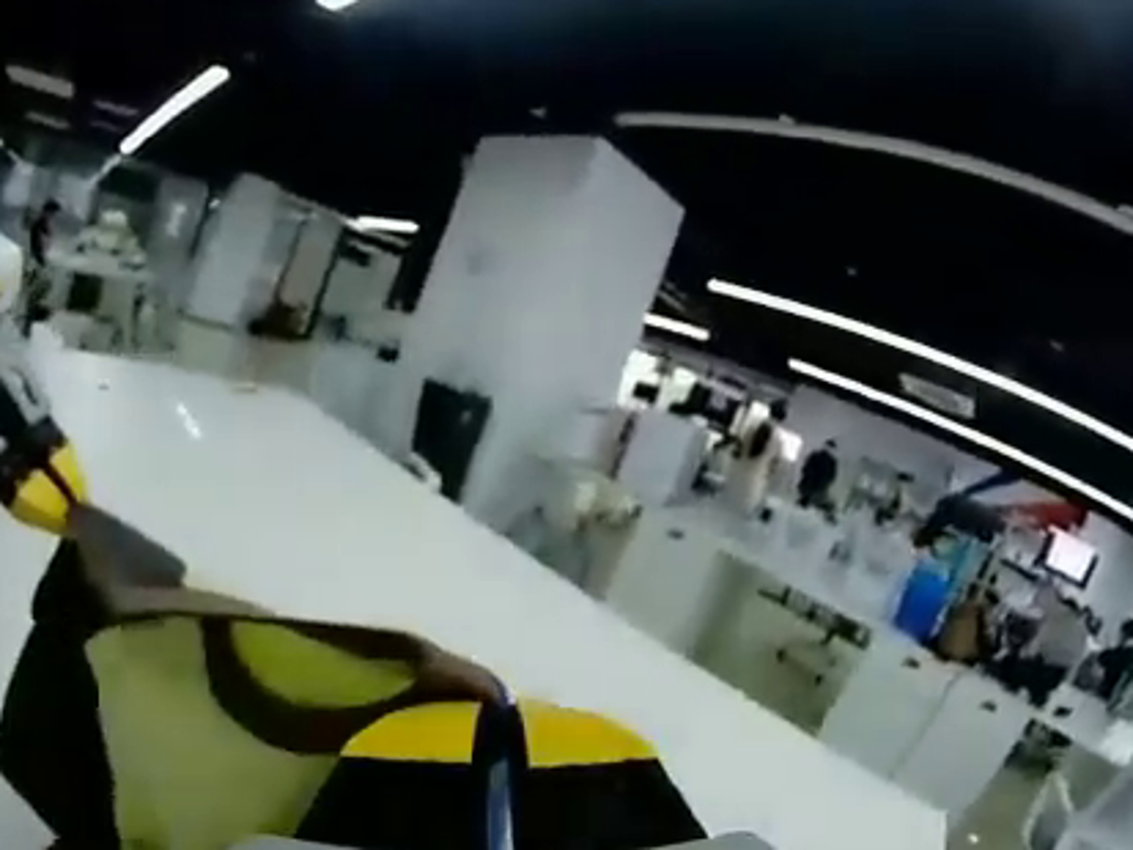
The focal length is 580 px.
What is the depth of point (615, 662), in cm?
97.9
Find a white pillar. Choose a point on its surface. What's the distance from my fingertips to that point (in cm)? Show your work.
Where the fingertips would meet: pixel (551, 683), depth ~ 12.8 cm
White pillar: pixel (555, 250), depth ~ 306.5 cm
Ahead = object depth - fingertip depth = 306.5 - 12.8 = 293.7 cm
Right of the fingertips ~ 27.5 cm
Down from the fingertips ~ -112.7 cm
Total distance = sqrt(ahead**2 + right**2 + down**2) = sqrt(293.7**2 + 27.5**2 + (-112.7)**2) = 315.8 cm
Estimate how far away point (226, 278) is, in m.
6.435
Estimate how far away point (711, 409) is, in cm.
522.2
